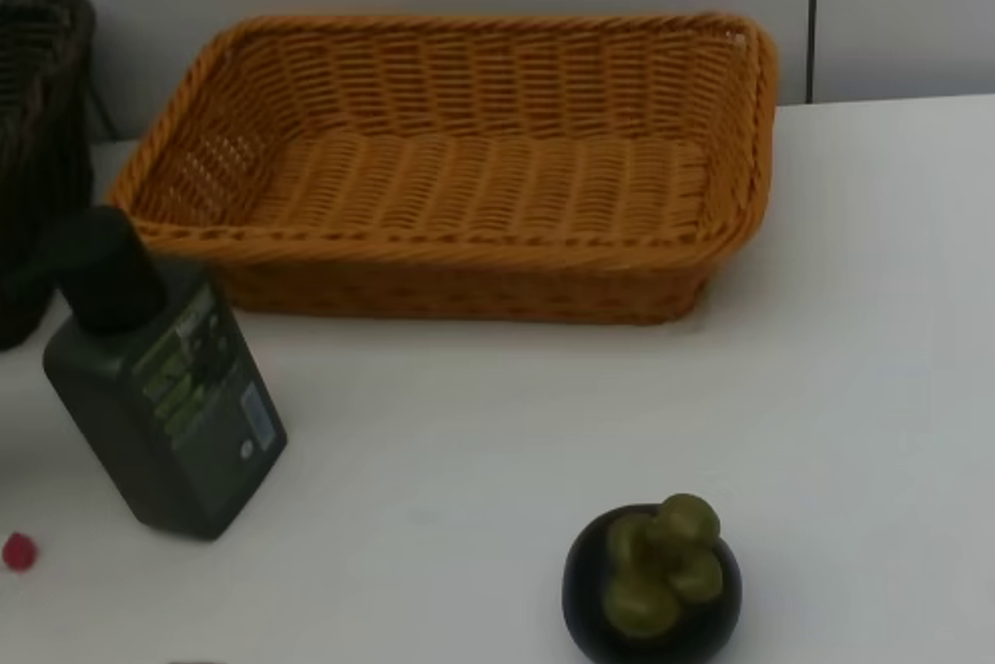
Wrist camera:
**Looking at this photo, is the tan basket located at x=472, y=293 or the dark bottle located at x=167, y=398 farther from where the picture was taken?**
The tan basket

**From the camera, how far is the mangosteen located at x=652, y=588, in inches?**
Approximately 15.9 inches

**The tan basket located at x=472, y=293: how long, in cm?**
Approximately 32.0 centimetres

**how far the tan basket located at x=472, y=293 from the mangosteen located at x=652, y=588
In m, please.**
Approximately 0.208 metres

